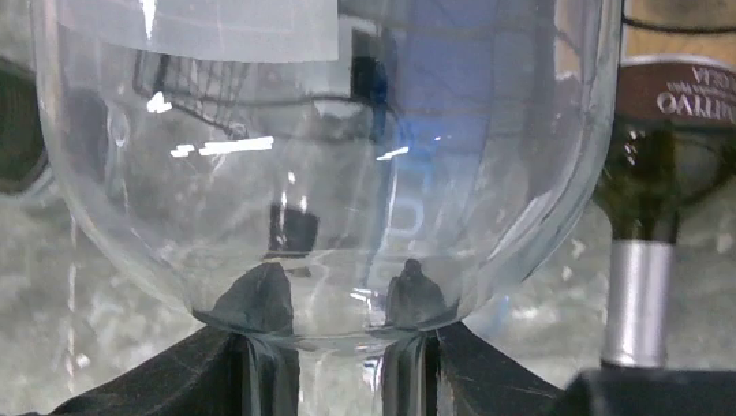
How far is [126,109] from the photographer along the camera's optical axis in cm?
11.6

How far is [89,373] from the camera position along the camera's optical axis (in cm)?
38.3

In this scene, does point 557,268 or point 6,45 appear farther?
point 6,45

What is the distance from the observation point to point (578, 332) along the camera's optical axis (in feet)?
1.09

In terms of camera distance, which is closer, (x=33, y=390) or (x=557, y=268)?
(x=557, y=268)

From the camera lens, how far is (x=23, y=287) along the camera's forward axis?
39.9cm

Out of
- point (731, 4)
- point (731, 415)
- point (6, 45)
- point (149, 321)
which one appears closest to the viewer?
point (731, 415)

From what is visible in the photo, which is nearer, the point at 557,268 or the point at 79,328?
the point at 557,268

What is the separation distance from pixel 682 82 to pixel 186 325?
0.31 meters

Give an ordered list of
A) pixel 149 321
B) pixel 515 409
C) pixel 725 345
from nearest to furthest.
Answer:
pixel 515 409 → pixel 725 345 → pixel 149 321

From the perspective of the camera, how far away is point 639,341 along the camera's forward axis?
0.890 feet

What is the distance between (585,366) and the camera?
1.076ft

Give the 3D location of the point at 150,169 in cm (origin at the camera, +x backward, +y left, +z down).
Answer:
(-11.8, 4.3, -0.8)

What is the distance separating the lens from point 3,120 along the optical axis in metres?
0.33

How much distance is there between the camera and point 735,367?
0.31m

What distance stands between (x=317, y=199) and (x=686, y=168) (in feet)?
0.70

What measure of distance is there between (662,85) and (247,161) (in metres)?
0.22

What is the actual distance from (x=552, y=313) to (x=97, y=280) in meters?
0.29

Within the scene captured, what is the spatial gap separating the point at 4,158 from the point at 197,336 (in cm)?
29.2

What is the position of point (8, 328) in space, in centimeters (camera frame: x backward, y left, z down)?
(-39.8, 24.4, 8.2)

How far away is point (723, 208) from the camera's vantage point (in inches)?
12.81

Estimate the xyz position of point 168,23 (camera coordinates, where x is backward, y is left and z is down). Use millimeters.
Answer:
(-113, 38, -35)

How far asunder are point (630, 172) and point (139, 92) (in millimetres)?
234
